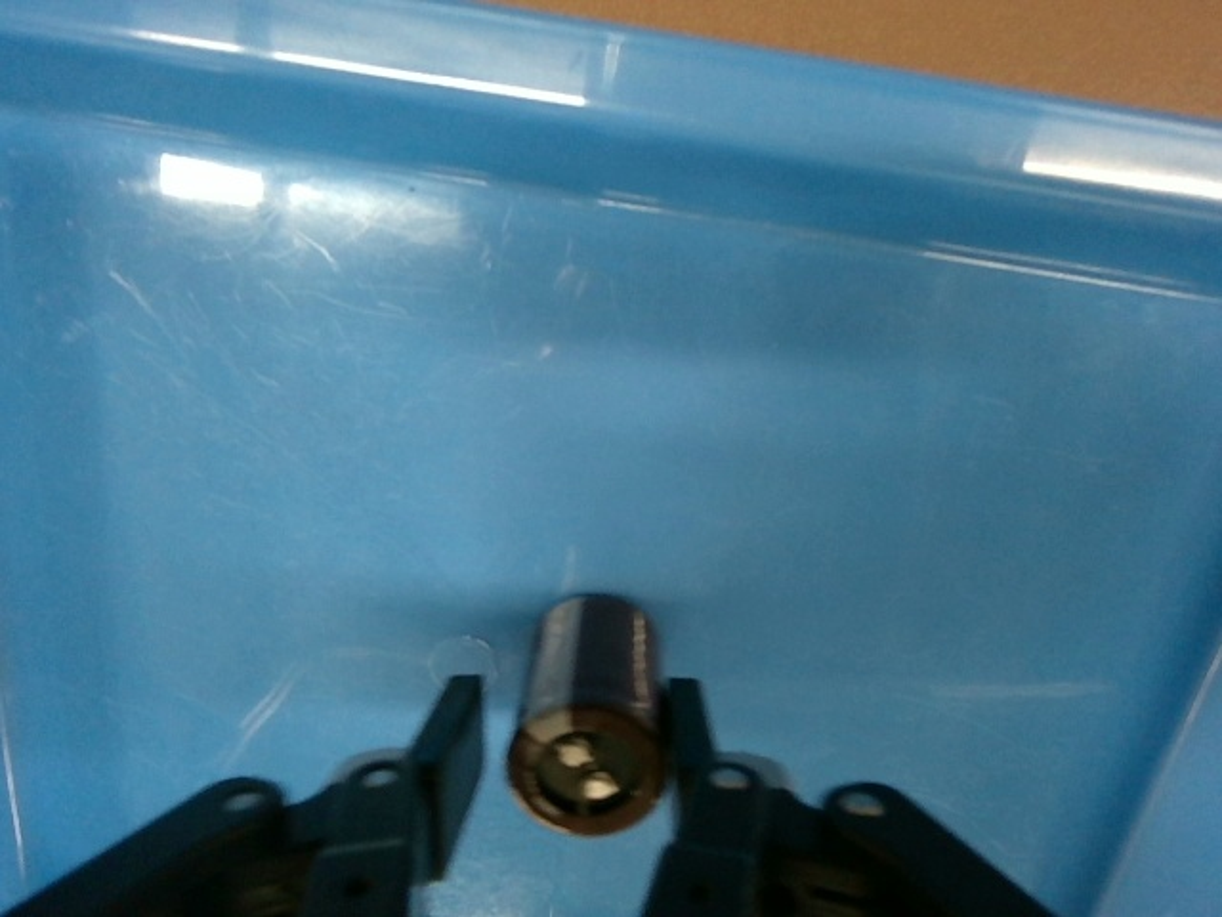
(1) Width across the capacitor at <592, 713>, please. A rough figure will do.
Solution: 3 centimeters
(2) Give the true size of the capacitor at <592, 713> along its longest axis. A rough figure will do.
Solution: 5 centimeters
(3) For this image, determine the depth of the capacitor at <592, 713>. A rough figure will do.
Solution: 13 centimeters
